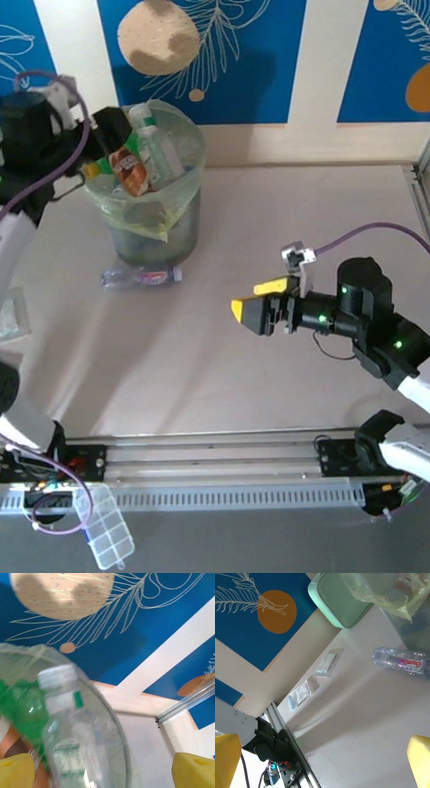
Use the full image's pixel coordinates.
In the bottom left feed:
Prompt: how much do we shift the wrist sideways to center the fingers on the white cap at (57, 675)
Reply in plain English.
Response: That's 0.045 meters left.

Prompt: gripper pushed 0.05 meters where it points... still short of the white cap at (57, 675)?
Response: yes

